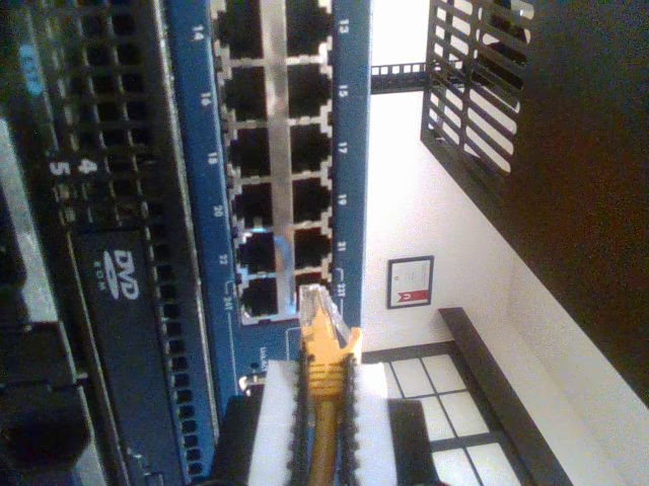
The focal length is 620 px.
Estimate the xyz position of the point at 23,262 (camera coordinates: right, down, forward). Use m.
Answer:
(-0.065, 0.005, 0.132)

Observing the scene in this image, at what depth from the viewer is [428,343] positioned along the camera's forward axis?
376.0 cm

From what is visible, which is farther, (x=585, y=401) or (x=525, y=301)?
(x=525, y=301)

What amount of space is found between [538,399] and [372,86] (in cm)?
270.4

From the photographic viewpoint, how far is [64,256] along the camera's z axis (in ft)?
0.45

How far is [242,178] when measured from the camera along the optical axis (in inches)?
5.83

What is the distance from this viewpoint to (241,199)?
15.2cm

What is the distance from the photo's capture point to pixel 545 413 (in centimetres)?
306.0

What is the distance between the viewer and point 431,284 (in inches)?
138.42

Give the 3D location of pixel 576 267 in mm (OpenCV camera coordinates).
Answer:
(134, 15, 341)

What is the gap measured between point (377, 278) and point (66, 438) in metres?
3.28

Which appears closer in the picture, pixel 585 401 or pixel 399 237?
pixel 585 401

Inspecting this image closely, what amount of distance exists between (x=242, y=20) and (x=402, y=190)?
9.814 ft

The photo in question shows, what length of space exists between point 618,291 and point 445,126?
287 millimetres

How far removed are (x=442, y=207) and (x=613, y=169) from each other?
9.595ft

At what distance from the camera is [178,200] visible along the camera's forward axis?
136 mm

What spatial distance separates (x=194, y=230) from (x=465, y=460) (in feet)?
10.03

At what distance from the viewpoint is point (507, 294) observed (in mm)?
3647

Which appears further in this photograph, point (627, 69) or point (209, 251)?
point (627, 69)

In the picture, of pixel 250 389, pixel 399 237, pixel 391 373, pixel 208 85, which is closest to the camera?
pixel 208 85

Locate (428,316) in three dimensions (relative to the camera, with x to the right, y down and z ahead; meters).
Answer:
(0.570, 0.450, 3.663)

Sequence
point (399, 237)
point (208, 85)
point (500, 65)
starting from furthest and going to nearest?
point (399, 237)
point (500, 65)
point (208, 85)

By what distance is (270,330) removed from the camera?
173 mm
